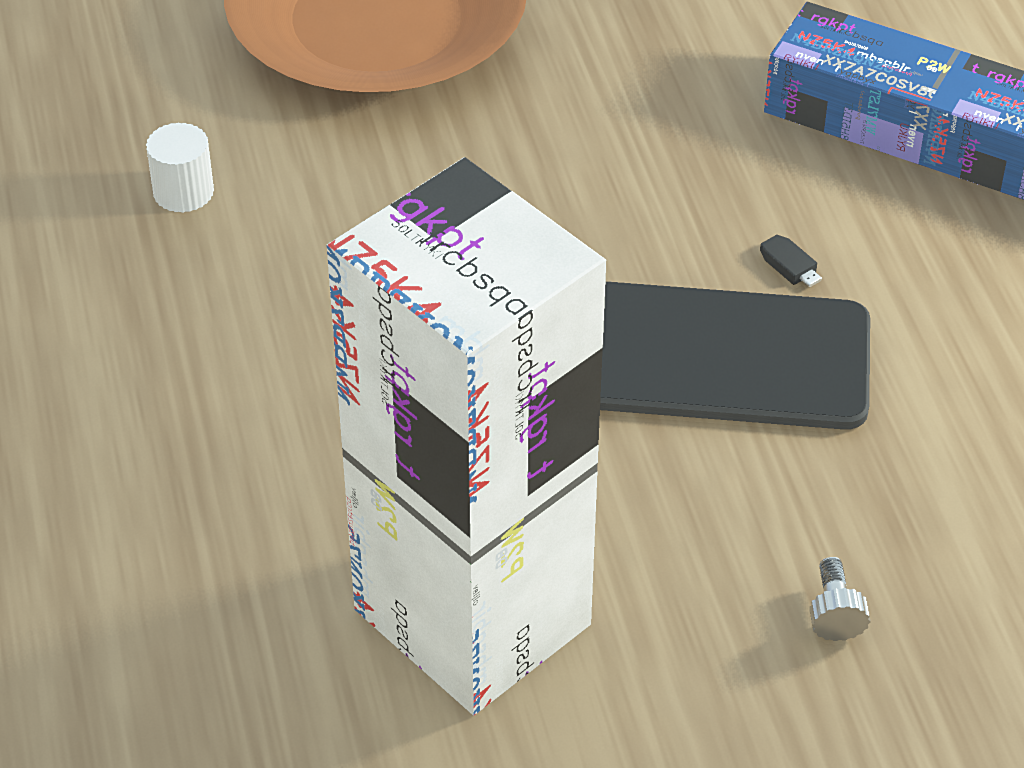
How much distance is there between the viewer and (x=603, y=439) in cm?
109.9

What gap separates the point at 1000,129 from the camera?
1.179m

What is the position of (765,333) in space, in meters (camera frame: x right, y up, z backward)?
(0.116, 0.023, -1.131)

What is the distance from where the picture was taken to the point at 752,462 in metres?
1.090

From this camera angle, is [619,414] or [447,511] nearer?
[447,511]

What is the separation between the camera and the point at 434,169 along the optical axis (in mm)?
1216

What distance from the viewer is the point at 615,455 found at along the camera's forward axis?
1092 mm

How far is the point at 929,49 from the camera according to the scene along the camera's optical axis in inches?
47.92

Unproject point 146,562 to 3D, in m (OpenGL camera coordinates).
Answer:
(-0.156, -0.076, -1.052)

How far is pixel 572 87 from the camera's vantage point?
4.124 feet

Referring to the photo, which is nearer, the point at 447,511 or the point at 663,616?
the point at 447,511

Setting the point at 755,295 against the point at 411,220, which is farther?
the point at 755,295

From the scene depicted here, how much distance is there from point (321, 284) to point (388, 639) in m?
0.210

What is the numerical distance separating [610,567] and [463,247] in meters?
0.226

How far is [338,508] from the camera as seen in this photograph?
1.072 metres

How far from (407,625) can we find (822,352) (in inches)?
9.75

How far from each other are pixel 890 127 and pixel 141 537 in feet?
1.385

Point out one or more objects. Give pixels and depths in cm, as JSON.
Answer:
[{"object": "box", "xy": [469, 427], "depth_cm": 86.7}, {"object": "phone", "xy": [735, 356], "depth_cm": 112.1}]
